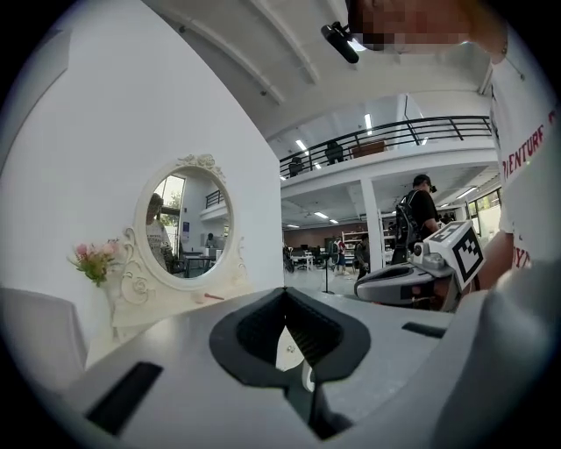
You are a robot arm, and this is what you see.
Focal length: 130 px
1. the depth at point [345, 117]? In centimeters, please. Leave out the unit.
361.5
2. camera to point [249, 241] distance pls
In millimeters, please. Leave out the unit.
898
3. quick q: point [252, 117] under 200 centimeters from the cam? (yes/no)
No
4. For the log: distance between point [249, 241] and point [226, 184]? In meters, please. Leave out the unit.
0.408
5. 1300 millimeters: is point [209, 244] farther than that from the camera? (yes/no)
No
